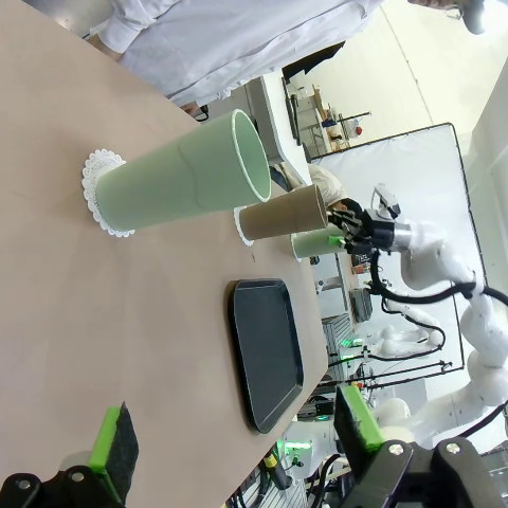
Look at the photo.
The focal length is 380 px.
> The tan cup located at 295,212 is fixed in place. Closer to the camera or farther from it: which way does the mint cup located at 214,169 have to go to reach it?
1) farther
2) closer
1
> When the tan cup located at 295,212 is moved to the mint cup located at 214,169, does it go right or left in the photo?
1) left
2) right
1
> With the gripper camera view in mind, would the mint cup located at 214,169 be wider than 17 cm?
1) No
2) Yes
1
